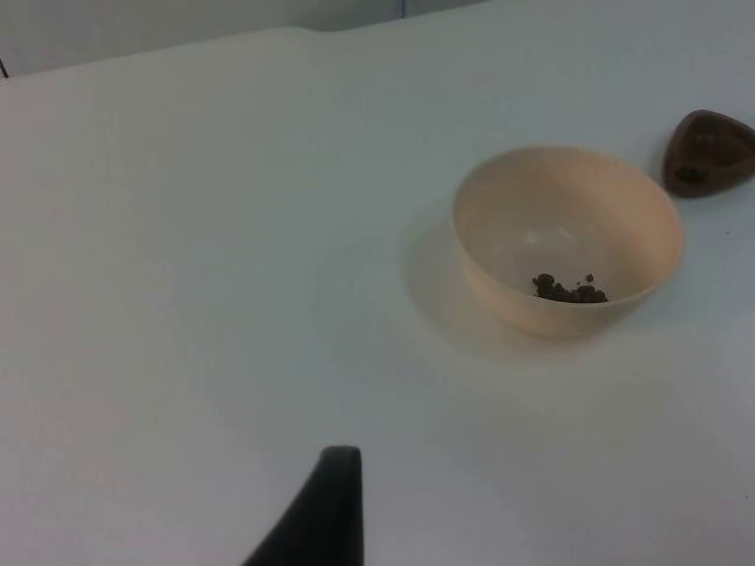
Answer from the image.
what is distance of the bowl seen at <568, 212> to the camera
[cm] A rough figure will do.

52 centimetres

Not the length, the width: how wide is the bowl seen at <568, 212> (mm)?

140 millimetres

